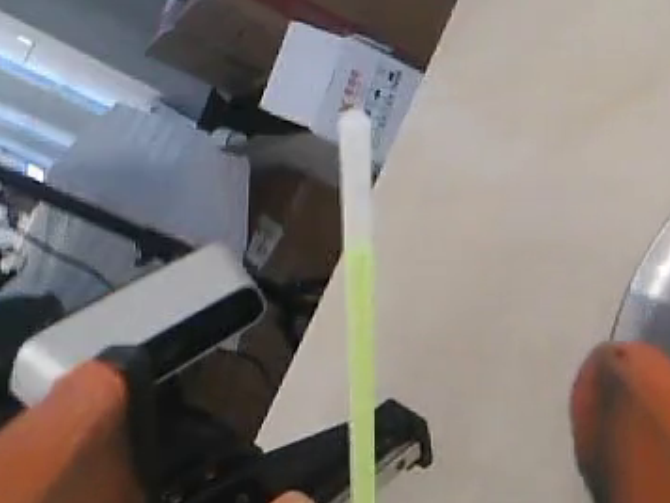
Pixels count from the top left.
Verify: the spot at x=59, y=34 has smaller depth from the camera than the spot at x=640, y=153. Yes or no?
No.
Which is the more distant of the spot at x=514, y=112 and the spot at x=522, y=494?
The spot at x=514, y=112.
From where this photo was taken, how far away is the spot at x=288, y=85?
181.8 cm.
Checking: how far is the spot at x=460, y=253 from my camera right now?
78.6 cm.
What is the depth value of the spot at x=328, y=385?
88.3 cm.
